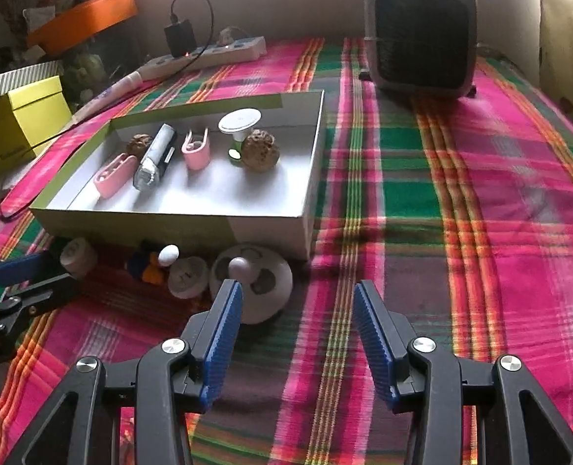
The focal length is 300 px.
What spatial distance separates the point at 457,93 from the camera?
254 mm

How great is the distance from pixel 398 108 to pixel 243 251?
8.56 inches

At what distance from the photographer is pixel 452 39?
0.699 ft

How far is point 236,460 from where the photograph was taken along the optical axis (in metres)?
0.10

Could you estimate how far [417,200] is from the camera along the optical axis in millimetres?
184

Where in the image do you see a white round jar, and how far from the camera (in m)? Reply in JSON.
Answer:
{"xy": [78, 258], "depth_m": 0.174}

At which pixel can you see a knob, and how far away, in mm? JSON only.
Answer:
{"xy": [250, 280], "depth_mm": 144}

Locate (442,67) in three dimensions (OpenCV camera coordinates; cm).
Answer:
(15.6, -16.2, 23.8)

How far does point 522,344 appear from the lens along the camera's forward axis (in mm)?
111

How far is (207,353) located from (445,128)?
0.862 ft

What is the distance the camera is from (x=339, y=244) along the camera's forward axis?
172 millimetres

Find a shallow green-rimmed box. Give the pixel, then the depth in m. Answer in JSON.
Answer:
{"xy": [179, 220], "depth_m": 0.158}

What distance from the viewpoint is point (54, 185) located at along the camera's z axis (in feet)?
0.72

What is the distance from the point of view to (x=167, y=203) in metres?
0.22

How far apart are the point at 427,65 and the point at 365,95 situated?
0.251 feet

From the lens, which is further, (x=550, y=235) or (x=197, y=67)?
(x=197, y=67)

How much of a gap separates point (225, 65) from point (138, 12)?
1.192 feet

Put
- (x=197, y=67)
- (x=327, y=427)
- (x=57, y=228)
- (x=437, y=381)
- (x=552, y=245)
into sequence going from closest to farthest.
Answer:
(x=437, y=381)
(x=327, y=427)
(x=552, y=245)
(x=57, y=228)
(x=197, y=67)

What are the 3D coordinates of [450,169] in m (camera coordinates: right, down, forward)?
(0.122, -0.046, 0.199)

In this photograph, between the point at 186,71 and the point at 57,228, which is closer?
the point at 57,228

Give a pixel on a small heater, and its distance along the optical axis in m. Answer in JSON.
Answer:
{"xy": [420, 34], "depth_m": 0.224}
